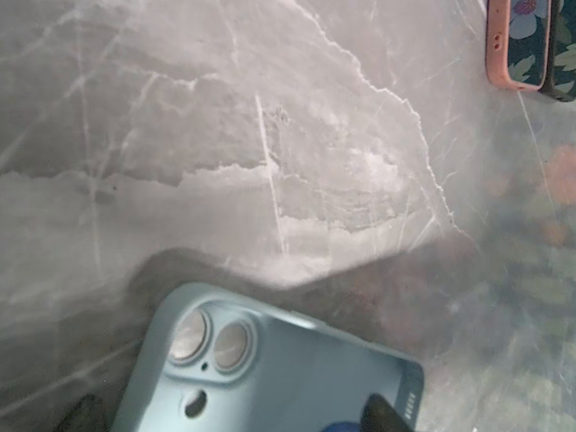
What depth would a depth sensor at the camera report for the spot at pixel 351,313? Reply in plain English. It's 168 mm away.
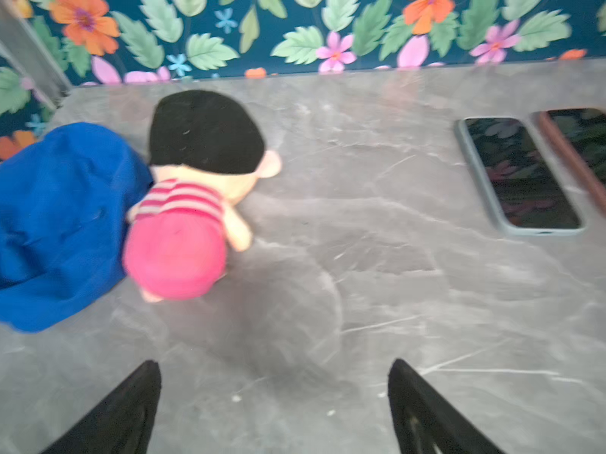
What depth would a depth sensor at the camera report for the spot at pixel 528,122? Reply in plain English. It's 355 mm away.
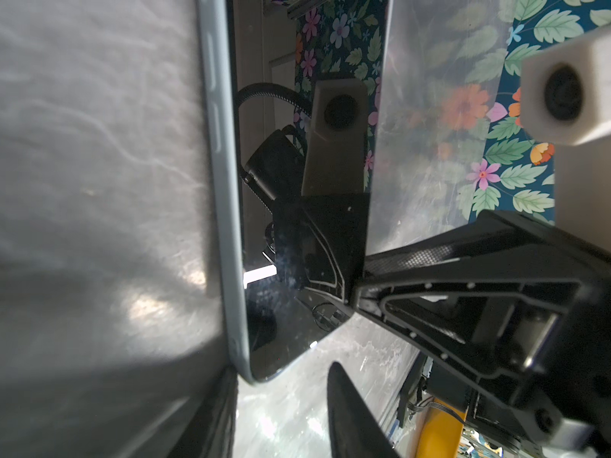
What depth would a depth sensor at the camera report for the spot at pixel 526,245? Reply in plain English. It's 106 mm away.
